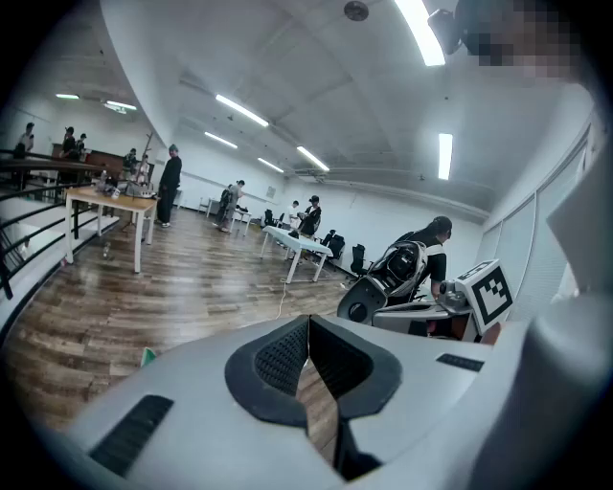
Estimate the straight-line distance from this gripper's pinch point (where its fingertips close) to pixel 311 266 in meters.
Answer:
3.999

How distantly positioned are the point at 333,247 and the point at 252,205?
4.809m

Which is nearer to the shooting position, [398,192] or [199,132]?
[398,192]

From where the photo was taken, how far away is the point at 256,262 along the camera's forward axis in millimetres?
2849

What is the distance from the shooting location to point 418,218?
3325 millimetres

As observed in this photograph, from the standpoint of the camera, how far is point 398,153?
3159 millimetres

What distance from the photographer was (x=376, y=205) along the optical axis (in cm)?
417.7

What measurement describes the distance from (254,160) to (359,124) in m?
5.177

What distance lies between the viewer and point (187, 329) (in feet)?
2.838

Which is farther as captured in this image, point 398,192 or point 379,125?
point 398,192

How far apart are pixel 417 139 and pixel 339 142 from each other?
2.143 meters

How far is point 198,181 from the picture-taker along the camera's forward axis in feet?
16.434

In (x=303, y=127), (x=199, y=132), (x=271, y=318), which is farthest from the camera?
(x=199, y=132)

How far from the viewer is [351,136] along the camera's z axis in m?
3.312

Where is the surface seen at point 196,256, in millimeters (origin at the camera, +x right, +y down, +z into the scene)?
(-1849, 198, 2061)

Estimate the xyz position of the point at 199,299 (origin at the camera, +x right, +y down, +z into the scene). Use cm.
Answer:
(-113.7, 57.8, 126.0)

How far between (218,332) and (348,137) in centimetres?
480.7

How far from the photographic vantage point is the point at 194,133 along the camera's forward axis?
4.066 metres

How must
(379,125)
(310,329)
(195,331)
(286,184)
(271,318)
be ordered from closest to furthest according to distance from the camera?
1. (310,329)
2. (195,331)
3. (271,318)
4. (379,125)
5. (286,184)

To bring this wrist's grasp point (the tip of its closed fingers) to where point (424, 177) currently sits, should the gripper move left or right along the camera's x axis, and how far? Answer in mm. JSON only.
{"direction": "right", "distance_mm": 2531}

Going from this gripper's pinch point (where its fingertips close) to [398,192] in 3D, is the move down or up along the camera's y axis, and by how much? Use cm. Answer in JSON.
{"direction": "up", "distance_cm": 142.3}

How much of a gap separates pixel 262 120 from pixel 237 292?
3.347 metres

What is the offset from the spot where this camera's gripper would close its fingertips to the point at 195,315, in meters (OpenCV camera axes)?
(-1.028, 0.596, 0.935)

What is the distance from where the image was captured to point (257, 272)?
96.62 inches

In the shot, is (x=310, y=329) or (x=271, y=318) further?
(x=271, y=318)

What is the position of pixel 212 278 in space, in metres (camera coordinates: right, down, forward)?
(-1.288, 0.456, 1.715)

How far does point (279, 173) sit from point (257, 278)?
6.544m
